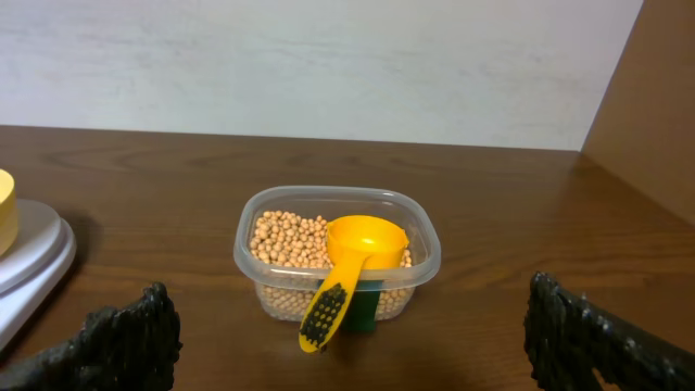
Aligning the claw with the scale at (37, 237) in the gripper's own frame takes 257 mm to the left and 83 mm down.
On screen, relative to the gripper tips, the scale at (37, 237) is higher.
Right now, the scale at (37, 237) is 322 mm from the gripper tips.
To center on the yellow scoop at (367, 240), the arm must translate right.
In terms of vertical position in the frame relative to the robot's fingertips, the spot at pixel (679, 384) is further down.
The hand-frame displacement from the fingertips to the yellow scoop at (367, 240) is 19 mm to the right, 90 mm down and 186 mm forward.
